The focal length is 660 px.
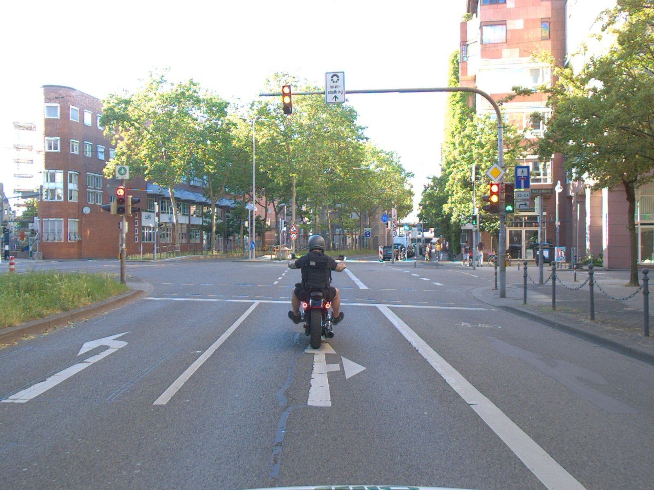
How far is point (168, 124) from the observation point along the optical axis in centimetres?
5990

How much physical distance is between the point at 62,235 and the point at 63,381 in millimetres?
67943

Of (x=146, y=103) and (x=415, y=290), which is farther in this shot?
(x=146, y=103)

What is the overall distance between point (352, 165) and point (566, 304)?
6439cm

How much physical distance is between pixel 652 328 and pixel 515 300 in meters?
6.53

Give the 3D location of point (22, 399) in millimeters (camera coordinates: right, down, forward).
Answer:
(-2951, 1428, 6428)

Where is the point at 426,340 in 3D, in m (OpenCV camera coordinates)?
(1.55, 1.42, 10.30)

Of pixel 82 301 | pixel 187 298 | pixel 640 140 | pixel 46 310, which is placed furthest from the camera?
pixel 187 298

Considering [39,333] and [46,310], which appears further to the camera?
[46,310]

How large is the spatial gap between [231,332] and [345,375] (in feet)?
12.7

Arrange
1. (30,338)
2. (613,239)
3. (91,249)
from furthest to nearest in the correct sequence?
(91,249) → (613,239) → (30,338)

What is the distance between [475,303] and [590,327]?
18.1 feet

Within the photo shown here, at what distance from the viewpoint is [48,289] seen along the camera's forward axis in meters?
13.8

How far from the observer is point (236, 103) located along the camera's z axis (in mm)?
72315

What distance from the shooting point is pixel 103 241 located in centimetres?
7745

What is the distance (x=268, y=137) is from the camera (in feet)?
209

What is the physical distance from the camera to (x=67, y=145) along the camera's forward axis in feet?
232

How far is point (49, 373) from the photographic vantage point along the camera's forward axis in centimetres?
773

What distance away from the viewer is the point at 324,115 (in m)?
67.1

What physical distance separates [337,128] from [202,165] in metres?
16.5

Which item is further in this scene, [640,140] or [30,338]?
[640,140]

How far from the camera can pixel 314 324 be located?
918 cm

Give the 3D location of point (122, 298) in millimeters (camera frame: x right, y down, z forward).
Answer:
(-4828, 1204, 15572)
